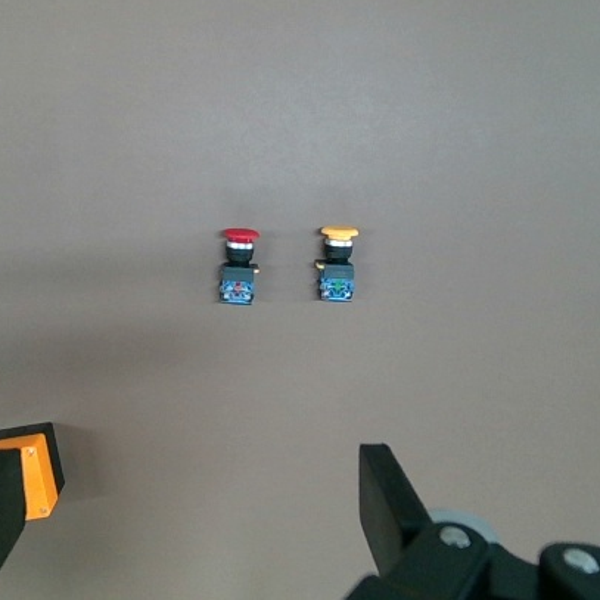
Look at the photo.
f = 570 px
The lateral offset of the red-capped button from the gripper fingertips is 23 millimetres to the right.
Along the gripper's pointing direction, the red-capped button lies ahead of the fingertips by 435 millimetres.
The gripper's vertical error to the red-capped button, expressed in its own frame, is 24 millimetres up.
